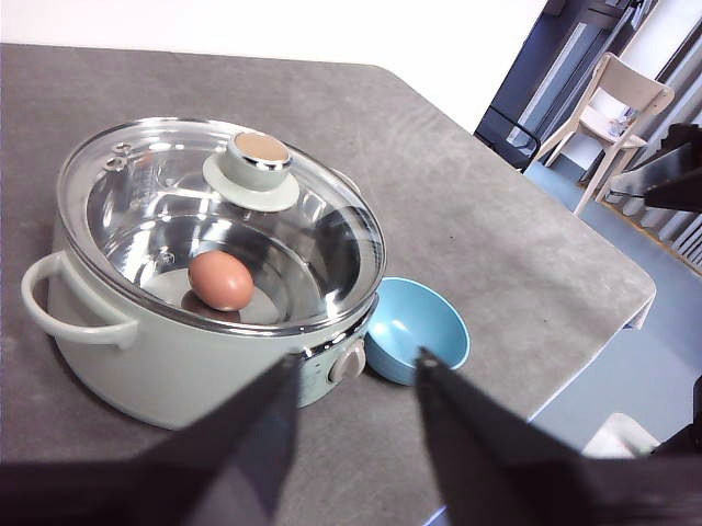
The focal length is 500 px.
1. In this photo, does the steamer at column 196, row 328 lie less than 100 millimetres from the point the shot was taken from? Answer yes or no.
no
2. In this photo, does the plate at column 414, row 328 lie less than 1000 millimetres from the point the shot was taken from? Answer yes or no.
yes
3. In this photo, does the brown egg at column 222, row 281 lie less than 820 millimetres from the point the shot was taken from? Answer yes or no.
yes
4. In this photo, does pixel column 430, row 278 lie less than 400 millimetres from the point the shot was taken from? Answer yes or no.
no
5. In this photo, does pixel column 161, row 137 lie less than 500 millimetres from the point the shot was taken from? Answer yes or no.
yes
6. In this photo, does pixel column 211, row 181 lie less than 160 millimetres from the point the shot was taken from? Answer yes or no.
no
